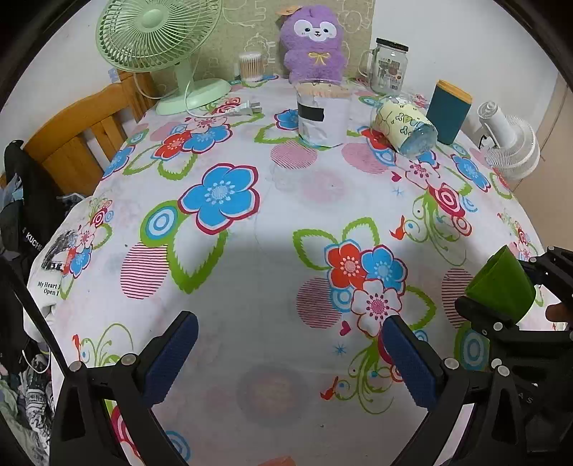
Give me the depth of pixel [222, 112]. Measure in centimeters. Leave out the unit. 30.9
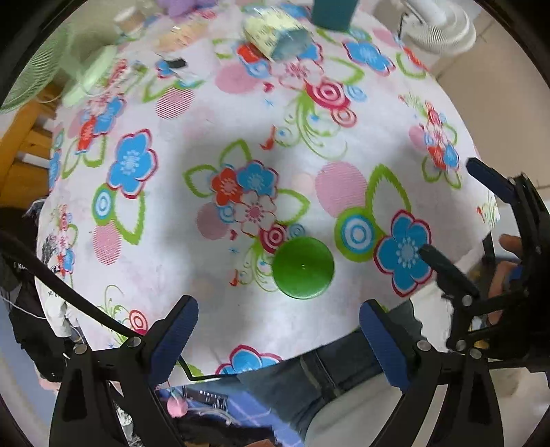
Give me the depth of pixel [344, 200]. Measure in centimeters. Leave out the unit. 20.5
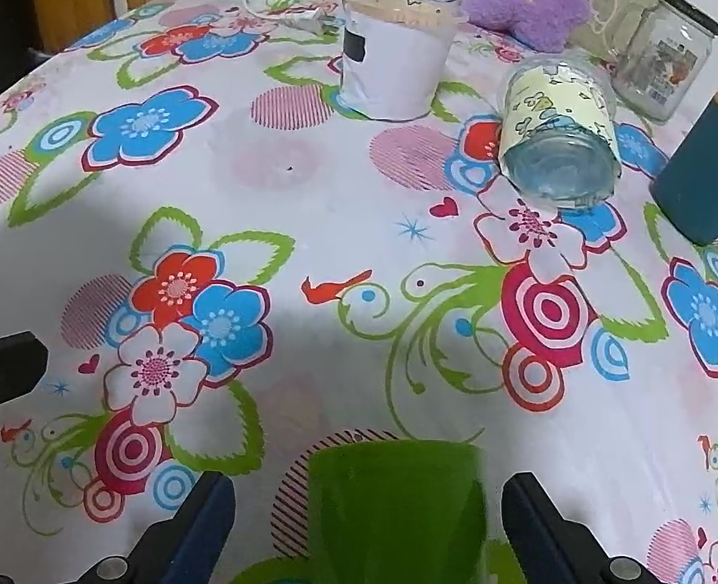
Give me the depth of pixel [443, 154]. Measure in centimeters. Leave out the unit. 24.6
